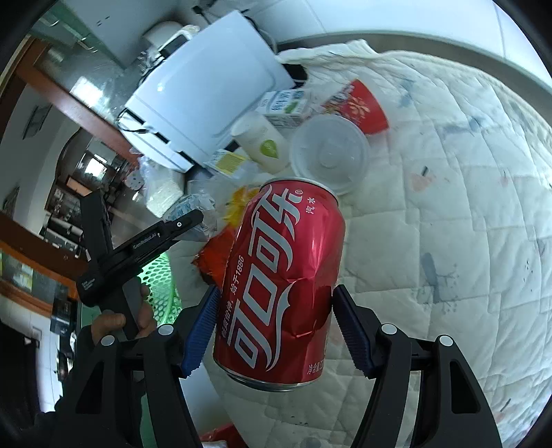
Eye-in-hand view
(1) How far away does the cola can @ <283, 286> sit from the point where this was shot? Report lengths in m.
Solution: approx. 0.095m
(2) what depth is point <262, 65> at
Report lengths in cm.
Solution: approx. 34.5cm
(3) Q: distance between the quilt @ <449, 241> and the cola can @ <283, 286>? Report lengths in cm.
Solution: approx. 17.8cm
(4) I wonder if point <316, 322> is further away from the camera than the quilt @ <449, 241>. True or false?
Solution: false
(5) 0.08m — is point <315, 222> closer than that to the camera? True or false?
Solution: false
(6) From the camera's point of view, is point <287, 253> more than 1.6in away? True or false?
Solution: true
